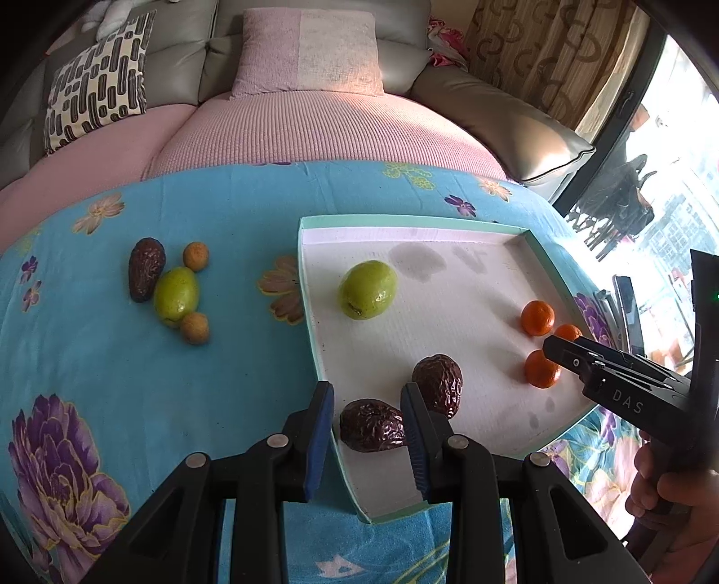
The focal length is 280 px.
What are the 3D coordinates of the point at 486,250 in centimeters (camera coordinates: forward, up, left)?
(30.3, 7.9, -14.7)

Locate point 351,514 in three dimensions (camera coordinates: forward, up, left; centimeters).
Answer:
(14.2, -12.5, 0.8)

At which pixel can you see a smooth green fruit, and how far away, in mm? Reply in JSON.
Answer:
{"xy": [367, 290], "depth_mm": 187}

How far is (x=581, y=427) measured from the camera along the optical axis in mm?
201

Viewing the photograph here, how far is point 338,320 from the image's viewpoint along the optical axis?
0.211 meters

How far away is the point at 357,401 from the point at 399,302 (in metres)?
0.102

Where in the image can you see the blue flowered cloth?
[112,369]

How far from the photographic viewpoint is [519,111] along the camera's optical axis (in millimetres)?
482

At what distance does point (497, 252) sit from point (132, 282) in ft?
1.275

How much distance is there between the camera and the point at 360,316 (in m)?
0.195

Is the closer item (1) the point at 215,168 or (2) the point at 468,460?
(2) the point at 468,460

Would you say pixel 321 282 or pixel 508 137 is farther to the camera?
pixel 508 137

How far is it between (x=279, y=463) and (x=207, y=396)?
4.95 inches

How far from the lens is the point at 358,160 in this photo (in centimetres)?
35.3

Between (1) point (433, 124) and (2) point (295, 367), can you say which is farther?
(1) point (433, 124)

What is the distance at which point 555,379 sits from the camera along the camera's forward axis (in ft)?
0.643

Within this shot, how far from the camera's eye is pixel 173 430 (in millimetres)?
141

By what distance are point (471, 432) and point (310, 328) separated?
0.464 feet

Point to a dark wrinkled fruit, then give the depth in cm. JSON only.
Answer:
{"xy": [145, 268], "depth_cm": 17.6}

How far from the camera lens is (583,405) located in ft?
0.720
